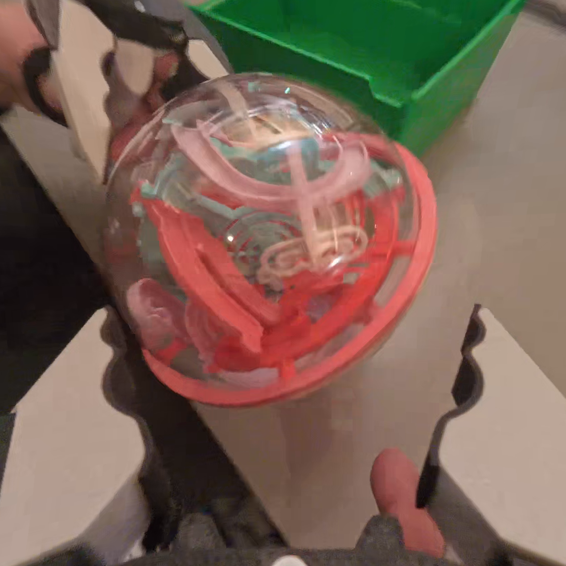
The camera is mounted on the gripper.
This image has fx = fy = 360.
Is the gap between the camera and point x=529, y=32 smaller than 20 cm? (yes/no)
no
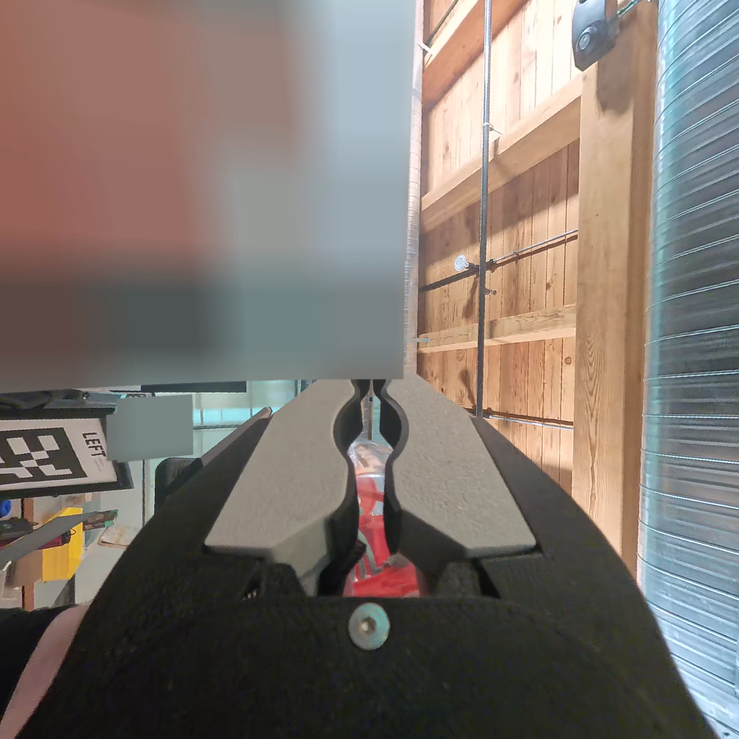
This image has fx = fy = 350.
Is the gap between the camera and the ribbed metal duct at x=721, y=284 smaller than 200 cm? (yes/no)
yes
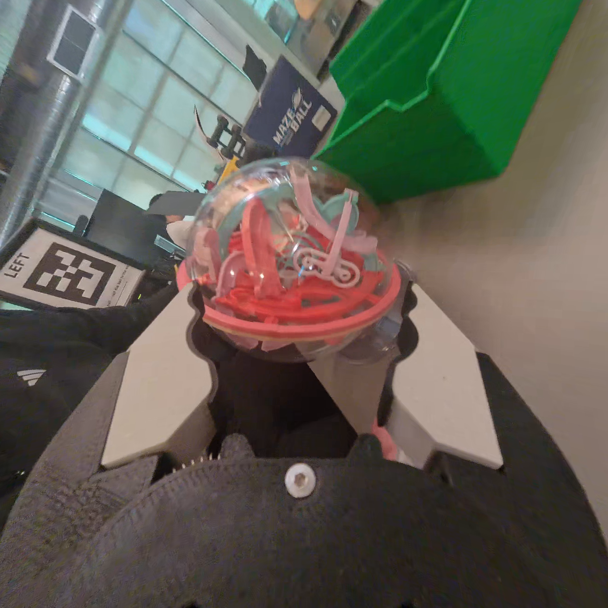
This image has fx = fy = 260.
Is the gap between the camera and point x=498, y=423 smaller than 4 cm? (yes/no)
no
